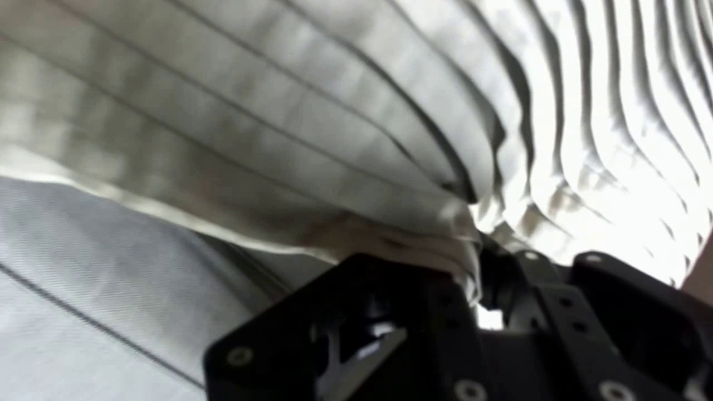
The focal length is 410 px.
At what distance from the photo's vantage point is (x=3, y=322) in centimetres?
23.9

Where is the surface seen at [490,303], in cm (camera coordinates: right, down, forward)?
(4.1, 3.2, 12.9)

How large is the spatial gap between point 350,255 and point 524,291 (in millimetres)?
50

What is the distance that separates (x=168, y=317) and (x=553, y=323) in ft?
0.961

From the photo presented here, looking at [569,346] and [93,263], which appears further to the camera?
[93,263]

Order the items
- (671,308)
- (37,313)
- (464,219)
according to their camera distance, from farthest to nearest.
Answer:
1. (37,313)
2. (464,219)
3. (671,308)

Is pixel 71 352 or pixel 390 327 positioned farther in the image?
pixel 71 352

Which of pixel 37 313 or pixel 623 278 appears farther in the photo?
pixel 37 313

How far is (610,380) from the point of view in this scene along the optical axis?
72mm

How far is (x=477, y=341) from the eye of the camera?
0.083 m

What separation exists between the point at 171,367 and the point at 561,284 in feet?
0.942

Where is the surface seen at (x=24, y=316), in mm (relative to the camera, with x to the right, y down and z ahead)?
(-199, 69, 243)

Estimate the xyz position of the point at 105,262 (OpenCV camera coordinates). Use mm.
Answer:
(-173, 42, 278)

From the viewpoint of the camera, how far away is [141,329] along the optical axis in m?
0.286

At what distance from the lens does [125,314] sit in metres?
0.280

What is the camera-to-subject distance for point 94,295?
0.875 feet

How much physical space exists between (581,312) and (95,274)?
0.287 m

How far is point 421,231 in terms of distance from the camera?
0.444ft

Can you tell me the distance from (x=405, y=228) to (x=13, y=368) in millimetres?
278

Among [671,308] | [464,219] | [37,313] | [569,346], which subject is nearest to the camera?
[569,346]

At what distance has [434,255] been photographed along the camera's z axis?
0.413ft

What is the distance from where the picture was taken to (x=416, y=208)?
0.443 ft

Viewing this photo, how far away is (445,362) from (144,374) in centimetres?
28.9
